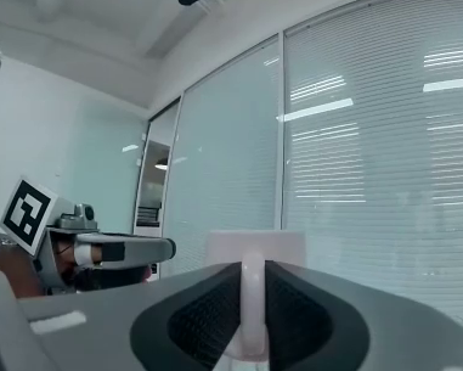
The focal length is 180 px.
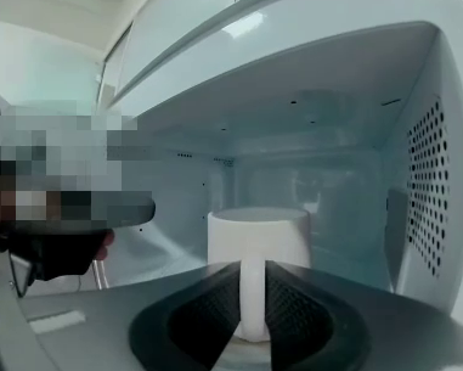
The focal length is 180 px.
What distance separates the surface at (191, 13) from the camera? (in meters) Roughly 0.73 m
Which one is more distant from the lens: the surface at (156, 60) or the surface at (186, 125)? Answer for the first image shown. The surface at (156, 60)
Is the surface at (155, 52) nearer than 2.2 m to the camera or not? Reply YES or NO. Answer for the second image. YES
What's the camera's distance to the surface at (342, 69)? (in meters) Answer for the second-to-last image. Roughly 0.72 m
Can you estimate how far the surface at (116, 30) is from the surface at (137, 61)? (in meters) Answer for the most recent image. Roughly 1.42 m
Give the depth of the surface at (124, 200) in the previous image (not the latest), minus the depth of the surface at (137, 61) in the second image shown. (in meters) 1.38 m
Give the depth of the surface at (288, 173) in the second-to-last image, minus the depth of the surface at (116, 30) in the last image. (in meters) -0.82 m
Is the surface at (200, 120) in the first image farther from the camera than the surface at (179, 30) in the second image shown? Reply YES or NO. YES
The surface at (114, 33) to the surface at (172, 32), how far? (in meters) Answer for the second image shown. Roughly 1.75 m
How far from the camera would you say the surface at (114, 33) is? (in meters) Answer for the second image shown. Roughly 1.71 m
